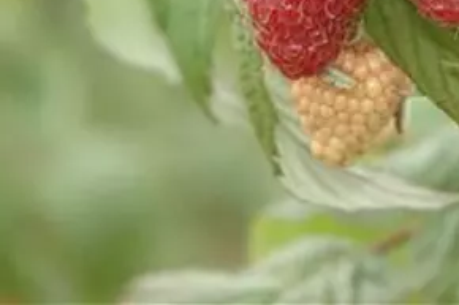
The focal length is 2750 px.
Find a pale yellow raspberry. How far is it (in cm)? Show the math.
Position in the image: (350, 106)
Opposite edges: (312, 154), (388, 59)
Apparent size = sqrt((388 - 312)**2 + (154 - 59)**2) = 122 px
Real size ~ 1.8 cm
Depth = focal length * real size / apparent size = 2750 * 1.8 / 122 = 40.6 cm
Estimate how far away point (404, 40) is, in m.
0.393
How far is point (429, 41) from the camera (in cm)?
39.3
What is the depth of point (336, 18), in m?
0.383
